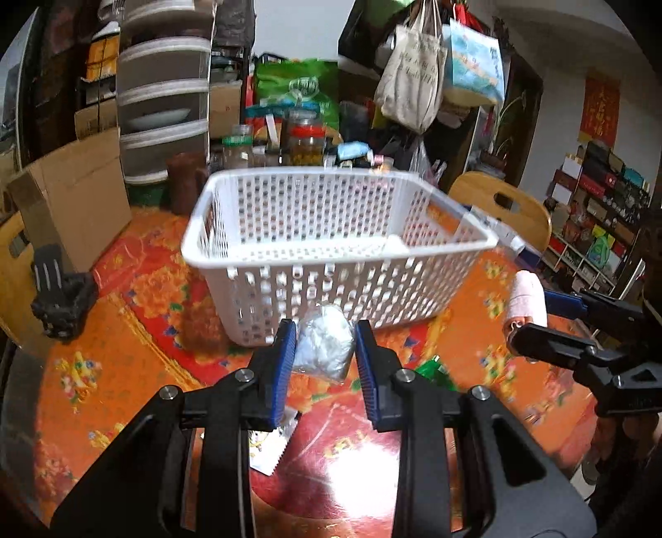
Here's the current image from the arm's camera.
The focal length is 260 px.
1. Camera distance of the spot at (122, 182) in cm? Return JSON.
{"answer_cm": 41.5}
2. Does the crumpled white plastic wad appear deeper in the image than the spot at (139, 317)? Return JSON.
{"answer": false}
